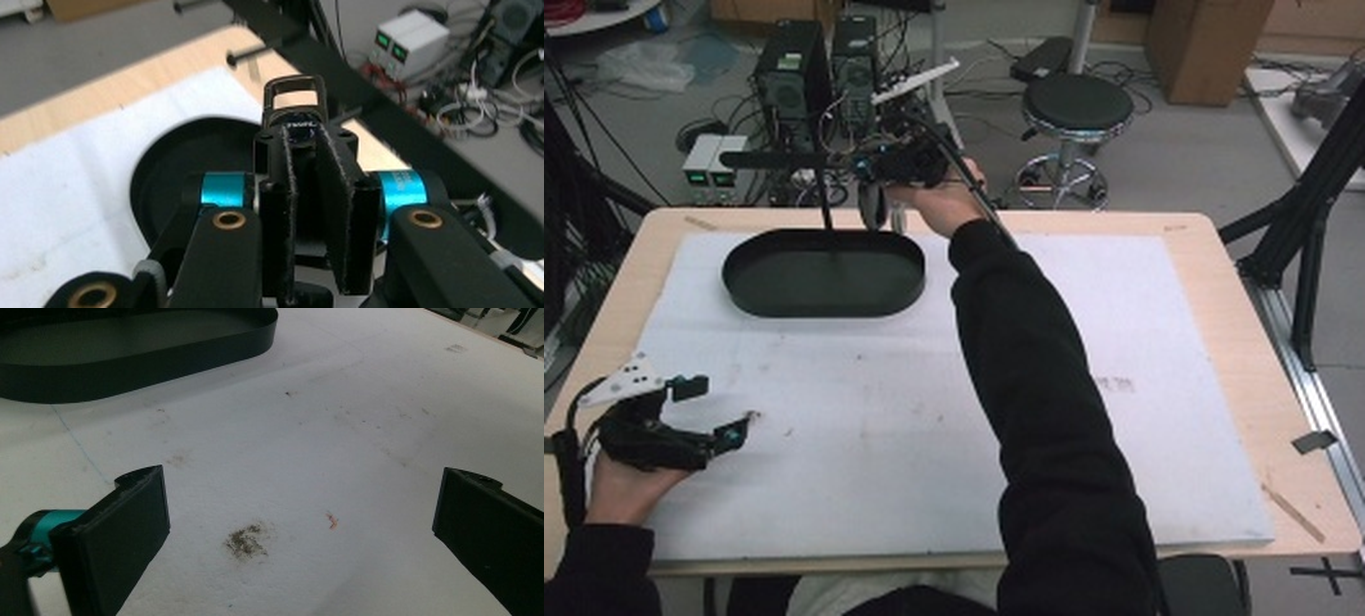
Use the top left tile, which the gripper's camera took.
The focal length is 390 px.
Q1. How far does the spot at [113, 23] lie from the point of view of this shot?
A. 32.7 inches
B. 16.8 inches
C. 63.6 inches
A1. C

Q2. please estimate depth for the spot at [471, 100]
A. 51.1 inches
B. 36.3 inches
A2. A

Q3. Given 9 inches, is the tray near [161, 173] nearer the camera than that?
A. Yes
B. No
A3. B

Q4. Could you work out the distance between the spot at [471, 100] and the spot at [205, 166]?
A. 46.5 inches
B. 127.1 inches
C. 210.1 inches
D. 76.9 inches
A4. A

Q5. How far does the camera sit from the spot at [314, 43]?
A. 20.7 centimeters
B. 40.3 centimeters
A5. A

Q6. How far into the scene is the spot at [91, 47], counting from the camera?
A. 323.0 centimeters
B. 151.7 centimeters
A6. B

